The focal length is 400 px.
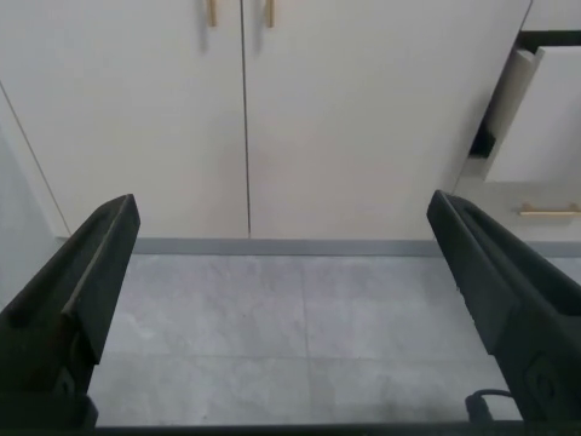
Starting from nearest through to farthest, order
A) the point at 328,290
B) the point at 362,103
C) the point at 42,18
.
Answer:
the point at 42,18, the point at 362,103, the point at 328,290

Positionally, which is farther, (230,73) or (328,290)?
(328,290)

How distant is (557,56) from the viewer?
599mm

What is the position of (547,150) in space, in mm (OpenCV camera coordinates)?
(445, -117, 713)

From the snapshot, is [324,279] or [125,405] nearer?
[125,405]

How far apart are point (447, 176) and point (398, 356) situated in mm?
389

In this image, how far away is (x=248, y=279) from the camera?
0.97 meters

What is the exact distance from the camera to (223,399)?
0.75 m

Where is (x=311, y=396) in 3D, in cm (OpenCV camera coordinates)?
(4.0, 35.1, 76.6)

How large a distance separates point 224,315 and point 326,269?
28.6 cm

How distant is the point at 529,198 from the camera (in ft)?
2.88

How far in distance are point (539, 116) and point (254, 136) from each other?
475mm

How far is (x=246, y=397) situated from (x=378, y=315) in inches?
13.93

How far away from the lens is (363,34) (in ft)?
2.01

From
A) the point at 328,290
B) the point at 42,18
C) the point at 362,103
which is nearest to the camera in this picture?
the point at 42,18

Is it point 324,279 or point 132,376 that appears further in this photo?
point 324,279

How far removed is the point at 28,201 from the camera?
74.3 cm

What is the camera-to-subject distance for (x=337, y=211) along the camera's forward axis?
0.88 m

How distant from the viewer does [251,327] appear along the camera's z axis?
2.851 feet

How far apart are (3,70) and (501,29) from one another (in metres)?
0.79

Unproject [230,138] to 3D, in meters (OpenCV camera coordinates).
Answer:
(-0.113, -0.148, 0.724)

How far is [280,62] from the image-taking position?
2.073 ft

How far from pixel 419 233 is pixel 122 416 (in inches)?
29.02
